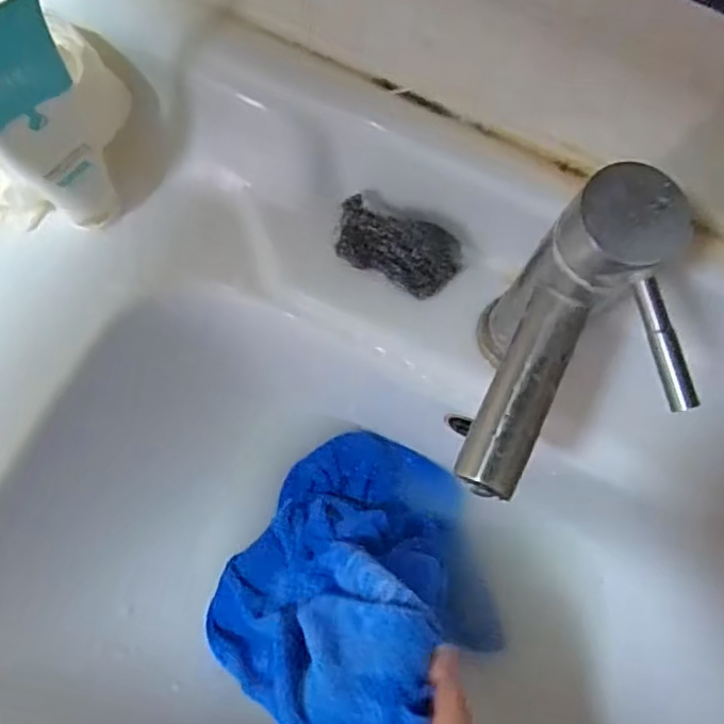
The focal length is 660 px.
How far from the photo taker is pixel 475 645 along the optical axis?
1.593 feet

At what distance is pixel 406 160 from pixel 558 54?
120 mm

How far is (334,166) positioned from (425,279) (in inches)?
3.67

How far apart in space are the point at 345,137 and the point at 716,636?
401 mm

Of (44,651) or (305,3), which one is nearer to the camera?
(305,3)

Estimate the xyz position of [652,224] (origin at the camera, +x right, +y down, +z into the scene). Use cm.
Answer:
(11.7, -5.5, 26.6)

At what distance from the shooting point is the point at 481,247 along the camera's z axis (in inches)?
16.96

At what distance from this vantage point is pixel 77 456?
0.43m

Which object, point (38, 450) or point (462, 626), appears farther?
point (462, 626)

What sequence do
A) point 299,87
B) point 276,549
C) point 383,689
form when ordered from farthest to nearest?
point 276,549, point 299,87, point 383,689

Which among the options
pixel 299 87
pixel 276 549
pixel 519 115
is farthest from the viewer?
pixel 276 549

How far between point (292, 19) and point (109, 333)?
0.22m

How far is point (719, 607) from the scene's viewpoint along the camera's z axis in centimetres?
43.4

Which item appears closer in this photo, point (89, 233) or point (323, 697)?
point (323, 697)

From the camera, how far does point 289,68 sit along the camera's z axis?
1.319 feet

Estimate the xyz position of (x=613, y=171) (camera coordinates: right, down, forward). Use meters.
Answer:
(0.101, -0.076, 0.265)

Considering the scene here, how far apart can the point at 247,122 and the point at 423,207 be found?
12.4 cm

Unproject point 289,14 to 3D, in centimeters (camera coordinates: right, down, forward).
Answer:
(-4.1, -19.5, 37.0)

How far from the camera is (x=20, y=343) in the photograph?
43.4 centimetres

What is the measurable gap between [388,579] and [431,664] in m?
0.06

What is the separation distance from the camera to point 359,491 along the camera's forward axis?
1.646 ft

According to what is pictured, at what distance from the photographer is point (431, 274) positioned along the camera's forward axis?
422 millimetres

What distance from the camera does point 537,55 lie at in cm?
32.7
